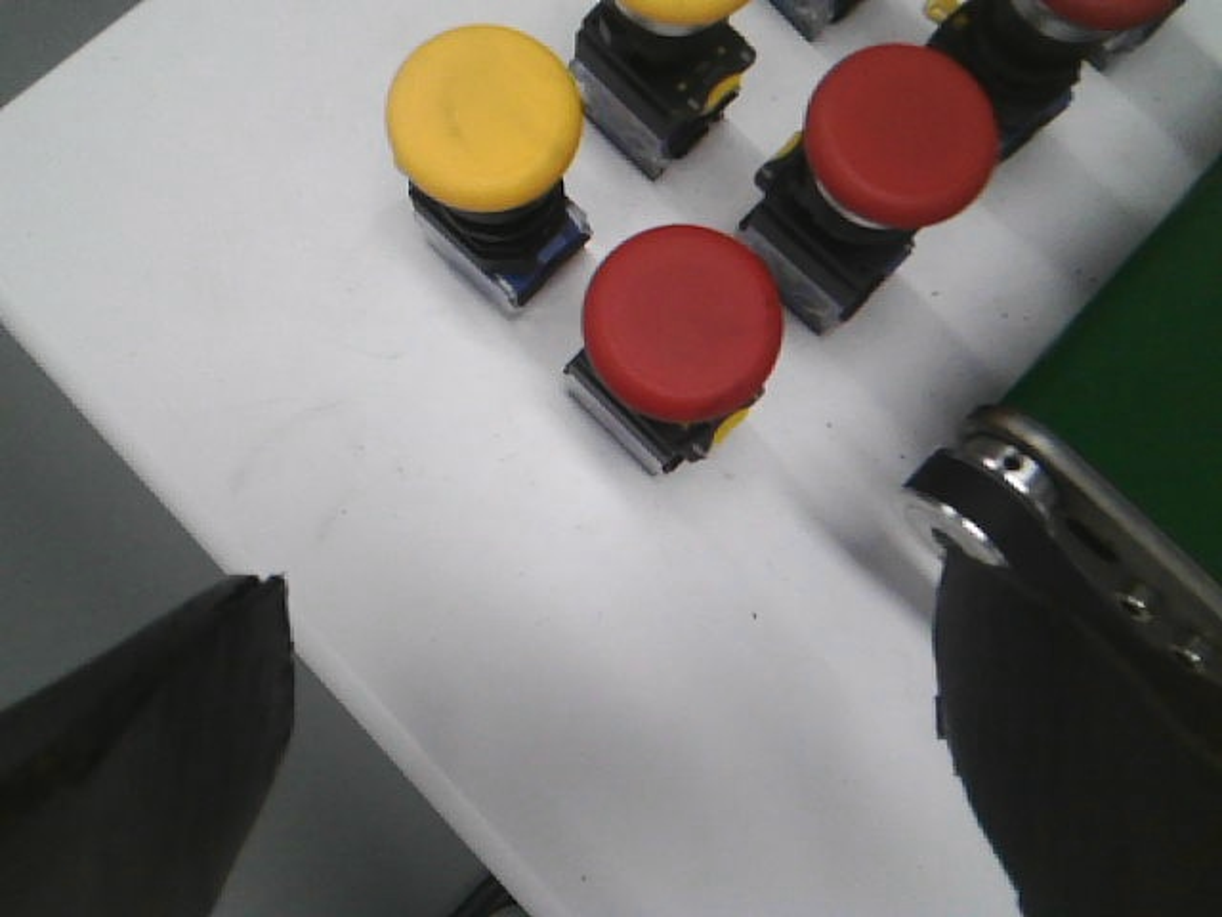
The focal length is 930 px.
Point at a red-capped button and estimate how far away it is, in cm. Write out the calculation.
Position in the image: (680, 323)
Edges: (583, 323), (781, 323)
Size in pixels = 781 − 583 = 198 px
Actual size ≈ 3.7 cm
Distance = focal length × actual size ÷ size in pixels = 930 × 3.7 ÷ 198 = 17.4 cm
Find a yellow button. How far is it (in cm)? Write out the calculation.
Position in the image: (482, 104)
Edges: (388, 118), (581, 118)
Size in pixels = 581 − 388 = 193 px
Actual size ≈ 3.7 cm
Distance = focal length × actual size ÷ size in pixels = 930 × 3.7 ÷ 193 = 17.8 cm
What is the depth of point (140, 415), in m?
0.239
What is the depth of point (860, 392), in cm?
24.9
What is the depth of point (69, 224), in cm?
24.7
